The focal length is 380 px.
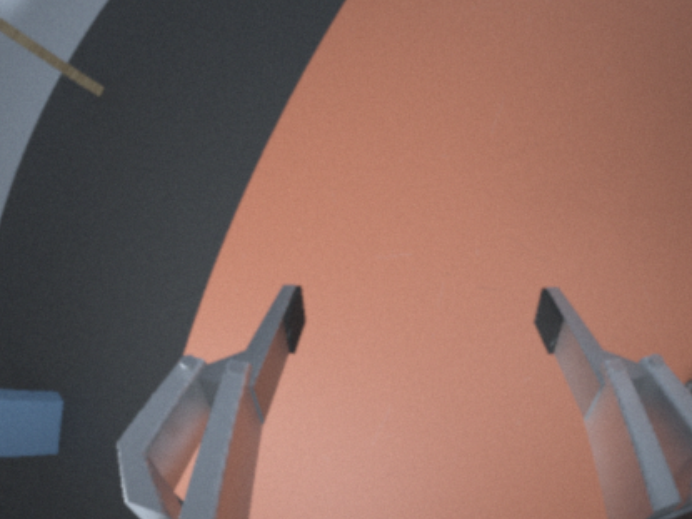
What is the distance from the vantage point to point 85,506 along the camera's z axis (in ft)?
5.069

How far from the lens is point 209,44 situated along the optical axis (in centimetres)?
170.2

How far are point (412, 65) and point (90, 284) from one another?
6.605 ft

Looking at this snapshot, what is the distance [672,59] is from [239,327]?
47.0cm

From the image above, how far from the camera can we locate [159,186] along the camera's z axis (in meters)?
1.597

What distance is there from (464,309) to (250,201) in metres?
0.224

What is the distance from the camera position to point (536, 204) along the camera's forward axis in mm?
256

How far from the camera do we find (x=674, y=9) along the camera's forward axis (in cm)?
21.5

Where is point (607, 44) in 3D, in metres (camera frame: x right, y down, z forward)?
(0.230, -0.188, 0.244)

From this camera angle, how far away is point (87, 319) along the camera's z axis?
1689 millimetres

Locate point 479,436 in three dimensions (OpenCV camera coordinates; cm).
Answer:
(9.1, 12.9, 24.4)

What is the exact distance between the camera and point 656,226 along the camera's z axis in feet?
0.700

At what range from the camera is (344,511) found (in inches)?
10.76

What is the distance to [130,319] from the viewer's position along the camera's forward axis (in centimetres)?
152.1

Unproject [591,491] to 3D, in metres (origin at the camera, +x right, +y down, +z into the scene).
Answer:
(0.166, 0.174, 0.201)

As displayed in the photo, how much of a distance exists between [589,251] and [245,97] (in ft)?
5.013
